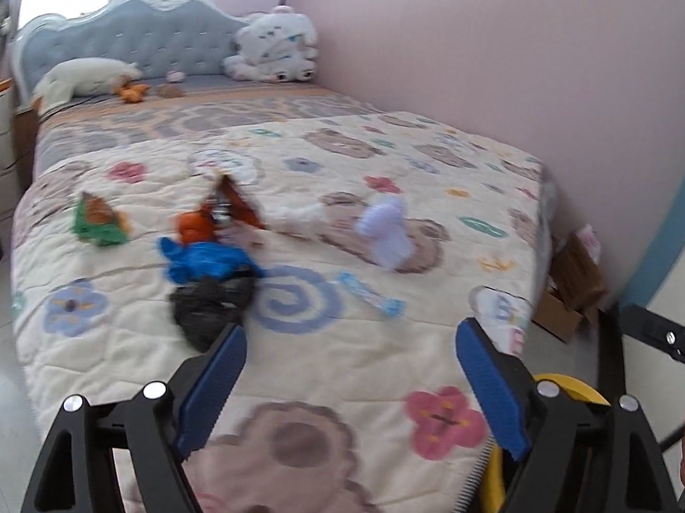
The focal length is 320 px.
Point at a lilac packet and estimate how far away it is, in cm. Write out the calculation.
Pixel: (387, 228)
Endpoints: (372, 205), (405, 261)
Size in the image = sqrt((405 - 372)^2 + (261 - 205)^2) = 65 px
Physical size ≈ 8.5 cm
Depth = focal length * physical size / size in the image = 320 * 8.5 / 65 = 41.8 cm
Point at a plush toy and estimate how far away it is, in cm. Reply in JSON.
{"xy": [274, 43], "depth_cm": 179.1}
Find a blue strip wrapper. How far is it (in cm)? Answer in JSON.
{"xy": [371, 294], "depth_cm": 35.6}
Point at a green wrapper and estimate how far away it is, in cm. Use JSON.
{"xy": [96, 219], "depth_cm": 28.3}
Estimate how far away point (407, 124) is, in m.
1.441
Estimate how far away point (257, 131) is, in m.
0.825
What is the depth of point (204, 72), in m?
1.776
